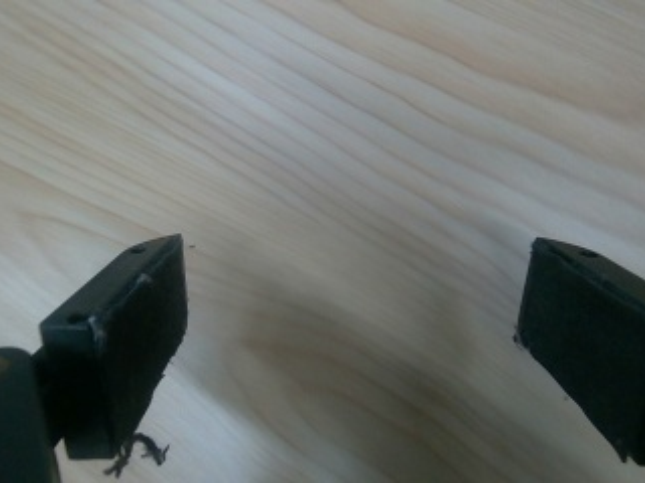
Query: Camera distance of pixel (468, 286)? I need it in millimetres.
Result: 130 mm, roughly.
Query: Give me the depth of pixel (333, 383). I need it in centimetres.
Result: The depth is 12.7 cm.
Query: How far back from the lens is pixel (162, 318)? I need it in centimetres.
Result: It's roughly 8.3 cm from the lens.
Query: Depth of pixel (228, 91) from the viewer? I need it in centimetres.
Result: The depth is 14.3 cm.
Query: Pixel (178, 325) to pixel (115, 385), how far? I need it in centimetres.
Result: Roughly 2.5 cm.
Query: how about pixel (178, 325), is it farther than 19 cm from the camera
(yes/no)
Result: no
